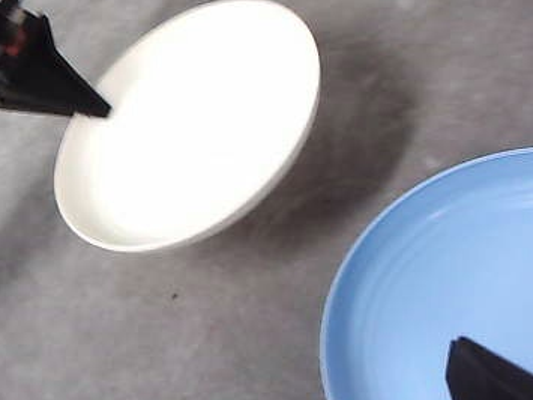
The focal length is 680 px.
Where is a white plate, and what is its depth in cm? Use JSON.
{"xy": [213, 93], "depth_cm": 46.1}
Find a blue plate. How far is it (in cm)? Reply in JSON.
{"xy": [524, 251], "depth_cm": 34.3}
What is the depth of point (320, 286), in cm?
40.0
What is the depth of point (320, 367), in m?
0.376
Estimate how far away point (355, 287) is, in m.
0.368
